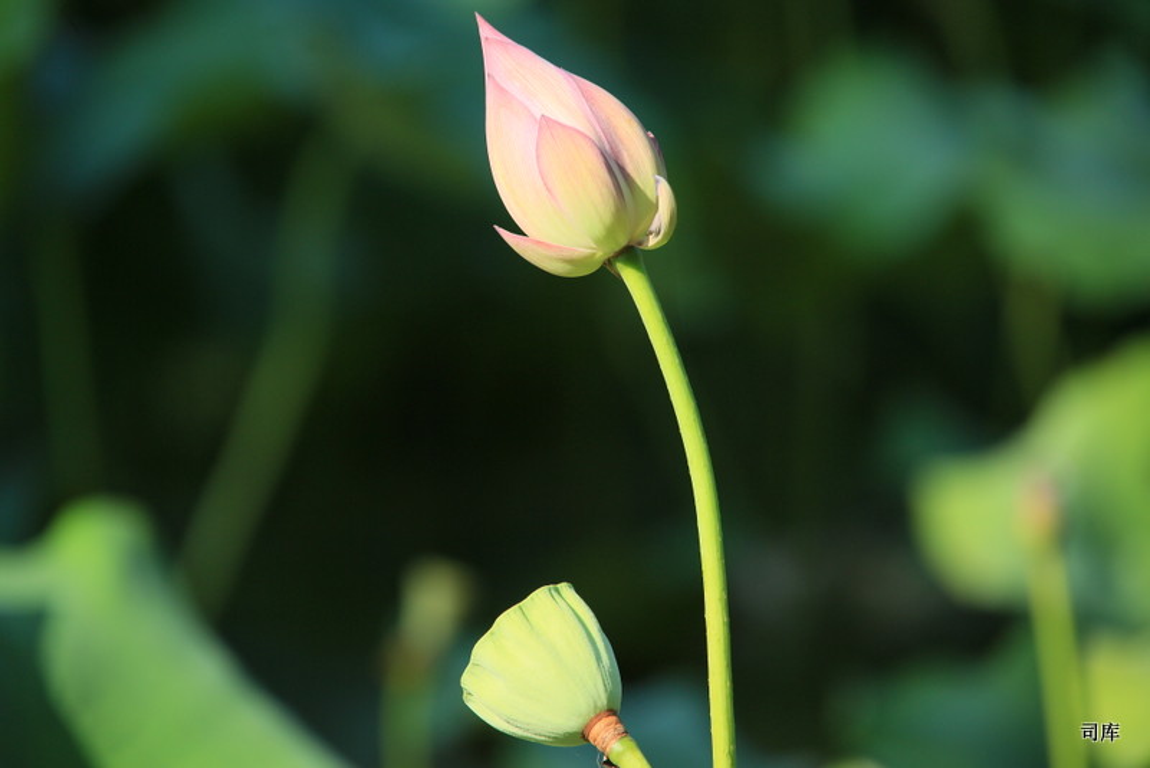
Find the depth of the pink lotus bud at (568, 164).
=> roughly 67.8 cm
what is distance of the green lotus seed pod to the camera
=> roughly 66.4 cm
Find the distance between the green lotus seed pod at (544, 669) and the pink lotus bud at (568, 164).
=> roughly 18.2 cm
How far away from the viewer does the spot at pixel (536, 92) sit?
=> roughly 69.3 cm
how far between the spot at pixel (587, 143) and the spot at pixel (536, 92)
=> roughly 3.0 cm
What's the camera's distance to the spot at pixel (568, 141)?
=> roughly 67.8 cm
How far does the camera sit from the spot at pixel (600, 156)?
=> roughly 68.0 cm
Estimate the camera's range to the spot at pixel (587, 143).
=> roughly 68.0 cm
